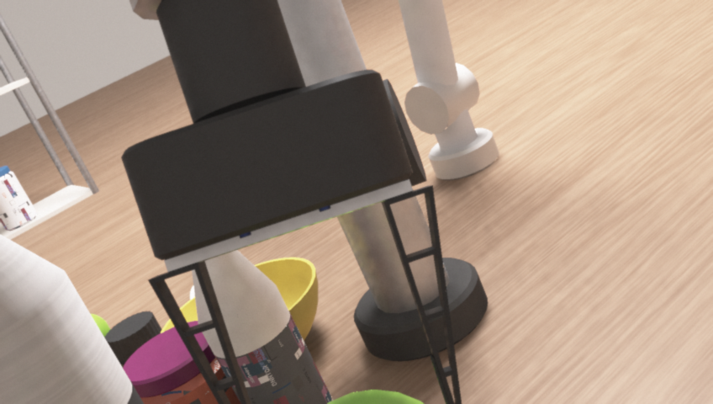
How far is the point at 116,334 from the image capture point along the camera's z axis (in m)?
0.89

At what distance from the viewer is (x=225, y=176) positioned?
0.31m

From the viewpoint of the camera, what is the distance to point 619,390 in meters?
0.52

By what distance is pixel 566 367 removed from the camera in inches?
22.31

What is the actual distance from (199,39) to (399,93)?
126.9cm

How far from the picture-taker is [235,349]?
0.53 metres

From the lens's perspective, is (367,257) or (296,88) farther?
(367,257)

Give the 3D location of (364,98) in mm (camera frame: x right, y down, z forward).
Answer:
(3, -42, 313)

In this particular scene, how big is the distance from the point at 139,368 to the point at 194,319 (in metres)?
0.23

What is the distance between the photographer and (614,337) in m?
0.58

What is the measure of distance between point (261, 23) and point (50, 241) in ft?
4.70

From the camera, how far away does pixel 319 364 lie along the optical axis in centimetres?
71.3

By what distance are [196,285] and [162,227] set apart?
0.22 m

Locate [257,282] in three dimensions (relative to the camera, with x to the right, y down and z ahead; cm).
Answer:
(-6.7, 5.5, 53.1)

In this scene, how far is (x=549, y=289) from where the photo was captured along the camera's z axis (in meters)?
0.67

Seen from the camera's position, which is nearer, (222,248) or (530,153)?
(222,248)

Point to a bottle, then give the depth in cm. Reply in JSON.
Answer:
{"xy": [260, 335], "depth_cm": 52.5}

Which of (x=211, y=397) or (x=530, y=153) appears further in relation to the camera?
(x=530, y=153)
